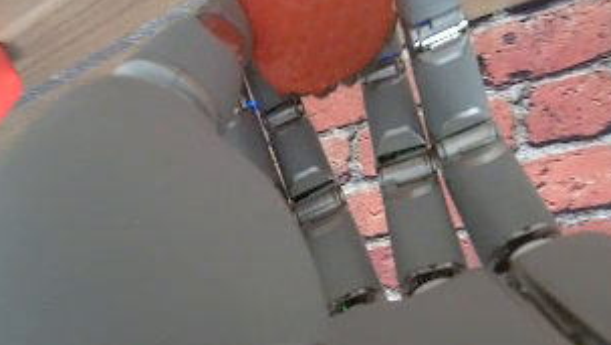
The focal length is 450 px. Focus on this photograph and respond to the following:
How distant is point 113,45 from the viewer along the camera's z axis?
38.2 centimetres

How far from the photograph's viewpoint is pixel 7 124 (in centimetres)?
52.8

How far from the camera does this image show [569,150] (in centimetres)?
46.7

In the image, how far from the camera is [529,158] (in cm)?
48.4

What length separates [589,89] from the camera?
1.501 ft
